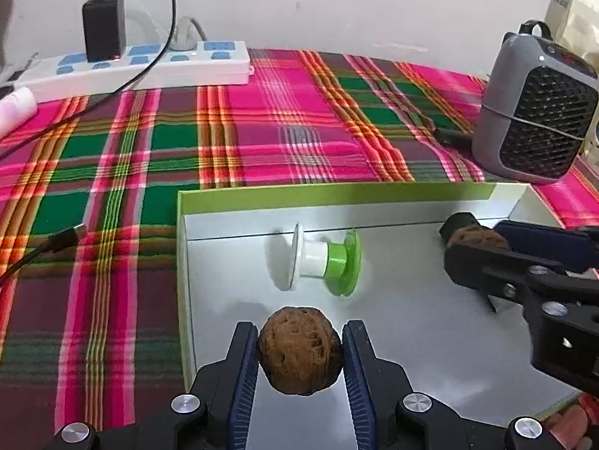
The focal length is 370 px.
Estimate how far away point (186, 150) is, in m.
0.255
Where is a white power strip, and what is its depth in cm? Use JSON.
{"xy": [160, 71], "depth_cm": 31.3}
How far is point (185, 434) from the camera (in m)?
0.070
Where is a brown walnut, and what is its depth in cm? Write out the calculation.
Pixel: (298, 357)
Opposite edges: (262, 369), (336, 332)
Size in pixels = √((336 − 262)² + (369 − 332)²) = 83 px
Physical size ≈ 2.6 cm
Distance = focal length × physical size / size in pixels = 370 × 2.6 / 83 = 11.6 cm
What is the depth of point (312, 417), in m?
0.141
